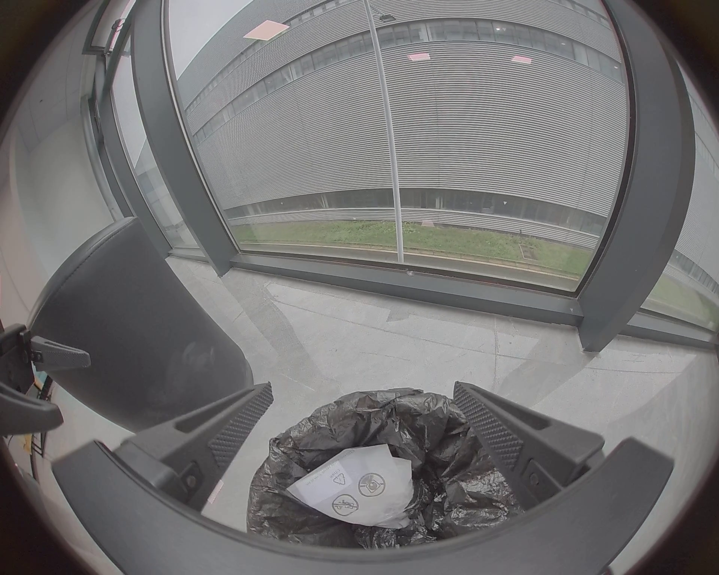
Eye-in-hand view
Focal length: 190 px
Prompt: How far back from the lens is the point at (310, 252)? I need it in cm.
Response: 72.3 cm

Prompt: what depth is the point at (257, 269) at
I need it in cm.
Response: 80.2 cm

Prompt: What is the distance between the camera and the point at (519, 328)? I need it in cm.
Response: 40.7 cm

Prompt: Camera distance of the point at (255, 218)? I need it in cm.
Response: 71.0 cm

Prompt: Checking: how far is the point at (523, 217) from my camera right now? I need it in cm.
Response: 35.1 cm

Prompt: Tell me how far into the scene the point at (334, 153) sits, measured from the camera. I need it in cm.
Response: 43.8 cm

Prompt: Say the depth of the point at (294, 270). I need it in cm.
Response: 69.3 cm

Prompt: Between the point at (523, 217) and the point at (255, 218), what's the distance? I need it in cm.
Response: 89.2 cm

